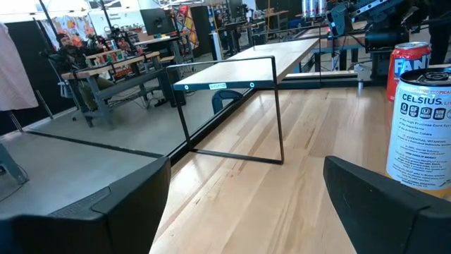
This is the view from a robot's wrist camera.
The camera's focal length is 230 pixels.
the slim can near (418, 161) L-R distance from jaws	Right: 7.2in
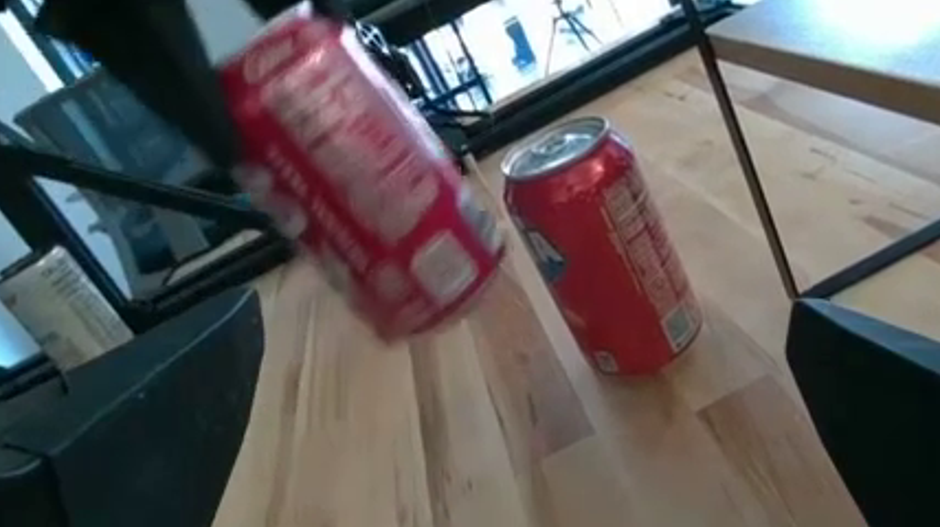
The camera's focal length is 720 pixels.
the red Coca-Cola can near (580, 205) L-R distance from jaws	Right: 1.4in
